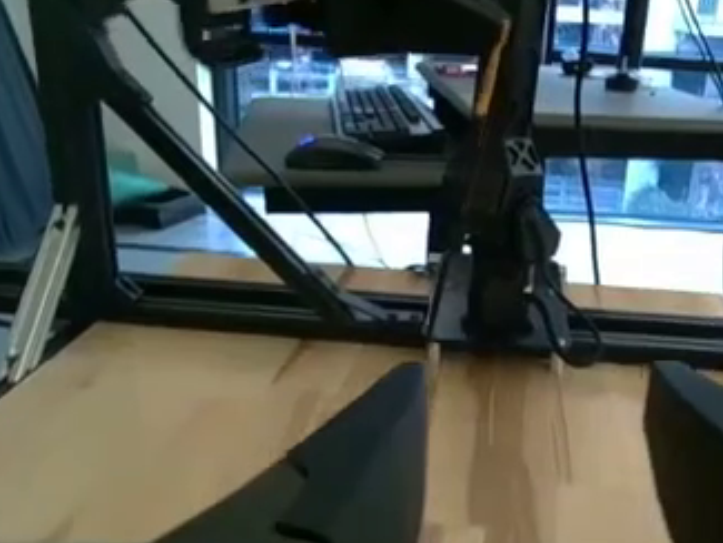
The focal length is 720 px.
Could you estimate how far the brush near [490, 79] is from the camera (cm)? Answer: 53.8cm.
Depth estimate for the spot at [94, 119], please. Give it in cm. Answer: 62.5cm.
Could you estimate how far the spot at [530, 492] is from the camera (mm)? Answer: 451mm.
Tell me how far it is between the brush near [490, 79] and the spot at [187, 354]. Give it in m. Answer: 0.335m.
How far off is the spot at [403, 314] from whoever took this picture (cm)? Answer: 65.6cm.
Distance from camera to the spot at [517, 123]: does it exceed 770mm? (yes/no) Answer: No.
